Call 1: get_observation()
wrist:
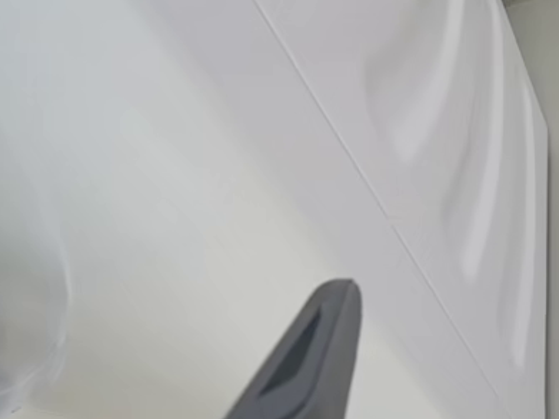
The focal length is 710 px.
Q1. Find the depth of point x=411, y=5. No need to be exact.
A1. 37 centimeters

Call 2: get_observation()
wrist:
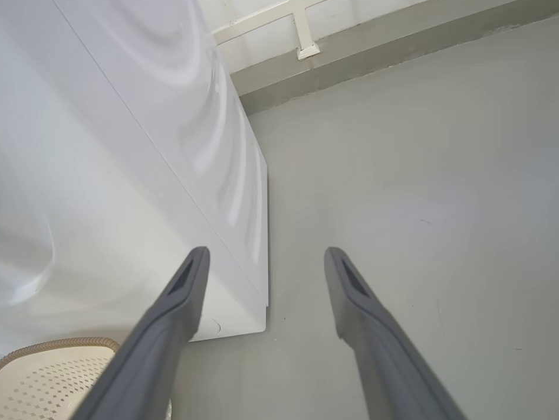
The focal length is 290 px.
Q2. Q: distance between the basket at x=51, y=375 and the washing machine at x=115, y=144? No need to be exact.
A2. 42 centimeters

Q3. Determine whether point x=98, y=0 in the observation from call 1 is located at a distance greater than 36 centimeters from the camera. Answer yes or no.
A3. No

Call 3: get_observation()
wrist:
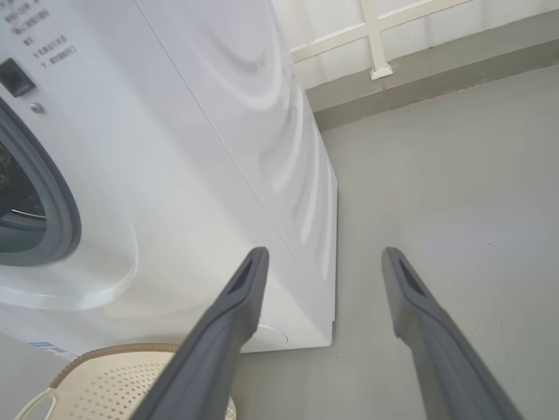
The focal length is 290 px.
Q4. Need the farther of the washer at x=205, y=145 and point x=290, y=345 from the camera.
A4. Point x=290, y=345

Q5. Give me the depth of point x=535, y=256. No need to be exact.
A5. 37 centimeters

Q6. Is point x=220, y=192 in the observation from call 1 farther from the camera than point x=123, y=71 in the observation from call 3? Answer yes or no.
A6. Yes

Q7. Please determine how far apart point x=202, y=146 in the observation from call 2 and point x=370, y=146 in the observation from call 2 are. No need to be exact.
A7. 40 centimeters

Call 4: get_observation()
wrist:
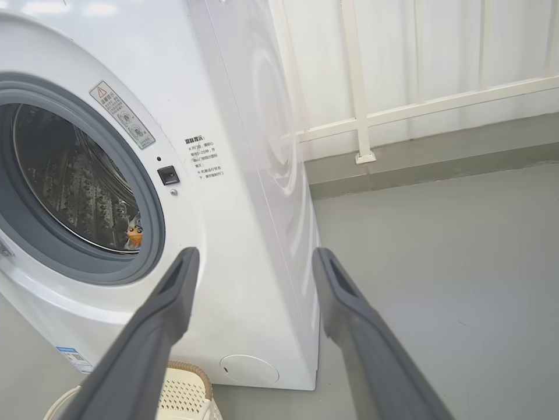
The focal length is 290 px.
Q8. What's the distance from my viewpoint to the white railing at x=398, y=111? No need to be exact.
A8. 97 centimeters

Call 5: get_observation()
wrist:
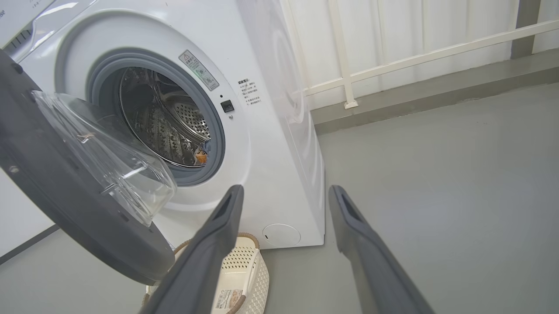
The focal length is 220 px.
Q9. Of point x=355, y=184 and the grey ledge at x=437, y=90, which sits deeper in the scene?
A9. The grey ledge at x=437, y=90

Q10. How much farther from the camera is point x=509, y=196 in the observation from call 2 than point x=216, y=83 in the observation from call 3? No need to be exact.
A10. 20 centimeters

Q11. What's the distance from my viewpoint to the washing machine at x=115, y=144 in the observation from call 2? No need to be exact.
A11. 19 centimeters

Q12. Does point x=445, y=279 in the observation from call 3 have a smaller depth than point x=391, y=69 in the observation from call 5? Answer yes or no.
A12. Yes

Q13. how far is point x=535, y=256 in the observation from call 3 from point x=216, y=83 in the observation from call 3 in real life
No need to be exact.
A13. 47 centimeters

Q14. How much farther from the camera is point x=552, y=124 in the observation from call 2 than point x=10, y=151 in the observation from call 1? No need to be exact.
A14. 25 centimeters

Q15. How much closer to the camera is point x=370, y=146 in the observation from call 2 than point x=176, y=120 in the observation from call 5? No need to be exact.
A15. 15 centimeters

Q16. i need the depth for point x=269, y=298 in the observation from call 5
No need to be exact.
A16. 52 centimeters

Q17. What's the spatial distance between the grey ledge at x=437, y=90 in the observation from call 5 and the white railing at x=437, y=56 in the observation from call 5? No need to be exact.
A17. 15 centimeters

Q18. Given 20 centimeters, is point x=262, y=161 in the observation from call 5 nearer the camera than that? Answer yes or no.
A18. No

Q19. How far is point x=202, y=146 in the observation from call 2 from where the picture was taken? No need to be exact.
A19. 33 centimeters

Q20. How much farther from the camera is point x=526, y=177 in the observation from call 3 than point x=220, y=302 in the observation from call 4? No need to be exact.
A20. 7 centimeters

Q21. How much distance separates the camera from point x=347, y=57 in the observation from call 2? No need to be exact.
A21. 79 centimeters

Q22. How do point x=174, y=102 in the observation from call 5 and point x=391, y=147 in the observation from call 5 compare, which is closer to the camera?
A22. Point x=174, y=102 in the observation from call 5

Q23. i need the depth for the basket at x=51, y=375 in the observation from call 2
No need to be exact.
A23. 40 centimeters

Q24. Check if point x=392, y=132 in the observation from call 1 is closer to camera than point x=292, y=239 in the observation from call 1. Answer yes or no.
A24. No

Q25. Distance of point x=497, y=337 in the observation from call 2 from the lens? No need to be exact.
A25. 34 centimeters

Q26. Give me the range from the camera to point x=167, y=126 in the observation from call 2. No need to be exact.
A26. 26 centimeters

